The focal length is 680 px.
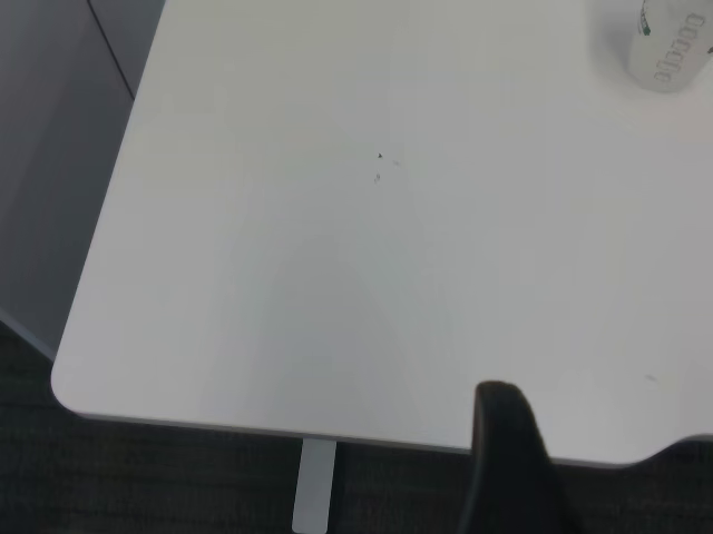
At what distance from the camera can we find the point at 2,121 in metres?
0.827

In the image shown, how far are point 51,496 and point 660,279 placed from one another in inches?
50.78

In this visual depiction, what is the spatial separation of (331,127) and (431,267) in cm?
16.1

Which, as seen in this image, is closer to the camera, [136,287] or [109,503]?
[136,287]

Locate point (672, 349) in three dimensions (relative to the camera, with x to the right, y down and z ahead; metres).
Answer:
(0.223, 0.054, 0.498)

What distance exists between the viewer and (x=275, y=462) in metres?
1.397

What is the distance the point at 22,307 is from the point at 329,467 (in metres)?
0.684

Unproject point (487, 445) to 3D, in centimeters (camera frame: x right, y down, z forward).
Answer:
(1.8, 2.5, 10.0)

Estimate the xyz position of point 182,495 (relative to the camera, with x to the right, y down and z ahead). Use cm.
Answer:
(-36.4, 44.3, 137.7)

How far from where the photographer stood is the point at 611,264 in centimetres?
53.0

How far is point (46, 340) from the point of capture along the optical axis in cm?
97.6

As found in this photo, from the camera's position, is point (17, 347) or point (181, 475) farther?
point (17, 347)

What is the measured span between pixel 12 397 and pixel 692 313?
1.412 m

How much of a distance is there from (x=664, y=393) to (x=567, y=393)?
6.7cm

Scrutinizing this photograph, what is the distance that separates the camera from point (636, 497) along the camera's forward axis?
131.7 cm

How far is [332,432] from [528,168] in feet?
0.891

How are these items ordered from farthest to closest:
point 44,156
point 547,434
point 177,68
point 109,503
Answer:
point 109,503, point 44,156, point 177,68, point 547,434

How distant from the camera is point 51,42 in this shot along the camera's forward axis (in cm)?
91.6

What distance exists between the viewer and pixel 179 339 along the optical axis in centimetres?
51.5

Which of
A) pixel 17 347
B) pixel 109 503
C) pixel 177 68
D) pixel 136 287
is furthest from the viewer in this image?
pixel 17 347

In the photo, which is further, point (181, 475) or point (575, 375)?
point (181, 475)

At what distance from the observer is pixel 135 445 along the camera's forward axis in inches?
56.07

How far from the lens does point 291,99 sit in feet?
2.008
